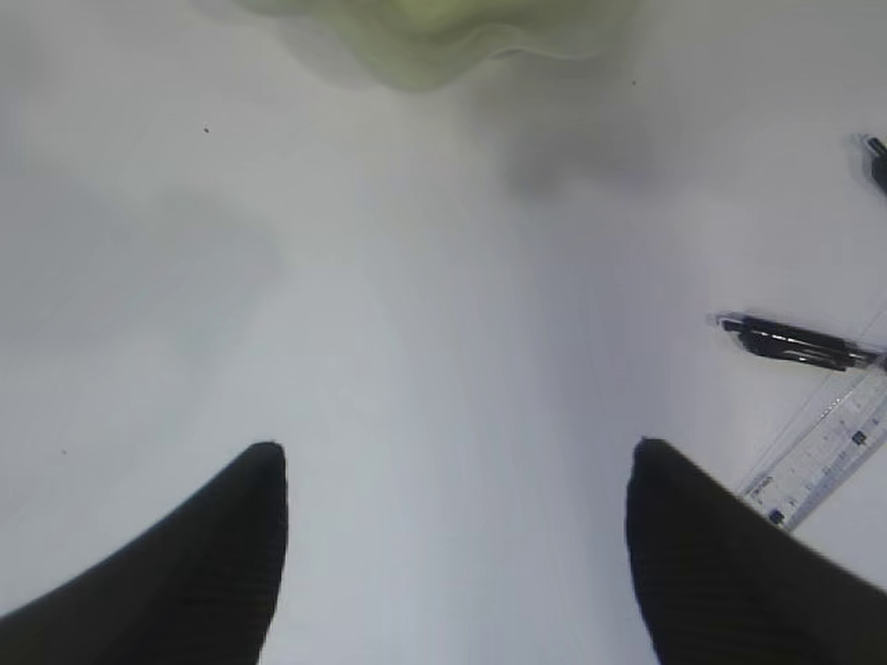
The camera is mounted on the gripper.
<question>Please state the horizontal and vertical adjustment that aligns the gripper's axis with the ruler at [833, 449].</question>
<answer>17.1 cm right, 9.6 cm down.</answer>
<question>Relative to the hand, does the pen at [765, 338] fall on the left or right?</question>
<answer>Right.</answer>
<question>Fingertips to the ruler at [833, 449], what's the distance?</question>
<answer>25.6 cm.</answer>
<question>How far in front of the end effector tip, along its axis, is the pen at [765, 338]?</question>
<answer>17.9 cm.</answer>
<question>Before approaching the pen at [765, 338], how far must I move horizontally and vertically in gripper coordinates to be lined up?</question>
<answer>13.9 cm right, 4.8 cm down.</answer>
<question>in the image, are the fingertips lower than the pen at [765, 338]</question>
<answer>Yes.</answer>
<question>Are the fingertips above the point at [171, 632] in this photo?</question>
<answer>Yes.</answer>
